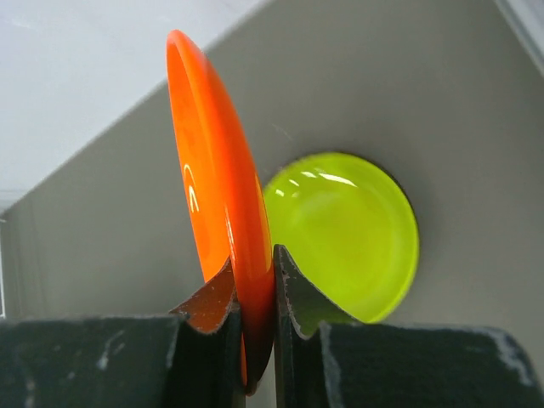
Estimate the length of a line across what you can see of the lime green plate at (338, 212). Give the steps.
Physical span ≈ 14.8 cm
Opposite edges: (287, 166), (408, 287)
Apparent span = sqrt((408 - 287)^2 + (287 - 166)^2) = 171 px
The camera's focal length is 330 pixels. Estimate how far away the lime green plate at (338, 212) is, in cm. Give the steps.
Depth = focal length * physical span / apparent span = 330 * 14.8 / 171 = 28.6 cm
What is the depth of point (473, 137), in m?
0.255
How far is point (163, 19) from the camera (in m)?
0.365
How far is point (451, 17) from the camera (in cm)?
27.3
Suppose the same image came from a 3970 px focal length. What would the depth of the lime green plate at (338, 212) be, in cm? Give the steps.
Depth = focal length * physical span / apparent span = 3970 * 14.8 / 171 = 343.6 cm
